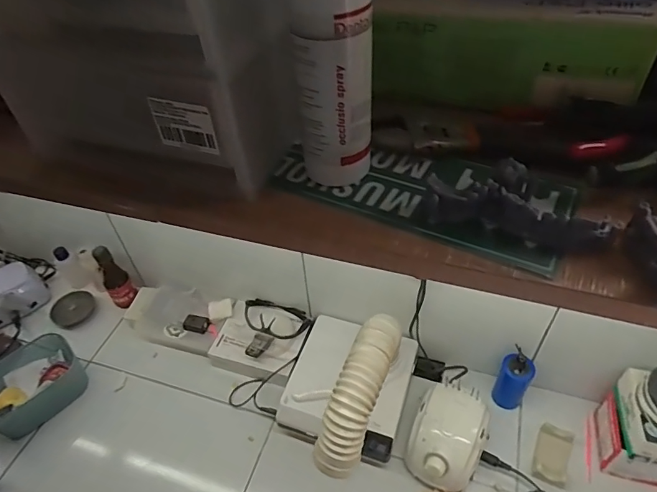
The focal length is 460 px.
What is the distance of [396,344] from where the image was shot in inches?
26.46

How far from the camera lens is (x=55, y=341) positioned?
814 mm

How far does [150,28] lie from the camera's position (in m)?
0.456

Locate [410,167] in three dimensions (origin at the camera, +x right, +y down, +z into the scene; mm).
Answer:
(62, -59, 347)

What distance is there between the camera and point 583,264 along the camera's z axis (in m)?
0.273

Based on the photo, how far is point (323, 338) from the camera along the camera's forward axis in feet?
2.866

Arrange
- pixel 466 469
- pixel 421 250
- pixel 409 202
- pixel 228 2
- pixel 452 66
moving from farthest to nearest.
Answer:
pixel 466 469 → pixel 452 66 → pixel 409 202 → pixel 421 250 → pixel 228 2

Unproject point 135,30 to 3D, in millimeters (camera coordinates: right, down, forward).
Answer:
(-183, -204, 435)

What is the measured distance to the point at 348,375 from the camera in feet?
1.985

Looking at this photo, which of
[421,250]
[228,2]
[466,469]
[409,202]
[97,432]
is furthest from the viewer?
[97,432]

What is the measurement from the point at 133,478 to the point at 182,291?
34.6 centimetres

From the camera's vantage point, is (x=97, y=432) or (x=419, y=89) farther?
(x=97, y=432)

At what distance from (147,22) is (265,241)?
0.283 m

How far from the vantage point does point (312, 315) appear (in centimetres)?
87.0

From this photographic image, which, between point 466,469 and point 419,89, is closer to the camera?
point 419,89

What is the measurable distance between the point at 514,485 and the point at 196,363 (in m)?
0.577

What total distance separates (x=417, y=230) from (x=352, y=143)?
74mm

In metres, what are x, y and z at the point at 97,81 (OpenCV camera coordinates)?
(-0.243, -0.174, 0.485)

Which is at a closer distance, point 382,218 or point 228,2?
point 228,2

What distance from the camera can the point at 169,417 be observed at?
892 mm

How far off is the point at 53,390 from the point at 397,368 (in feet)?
1.860

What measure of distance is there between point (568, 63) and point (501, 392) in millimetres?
594

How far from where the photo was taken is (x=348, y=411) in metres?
0.579
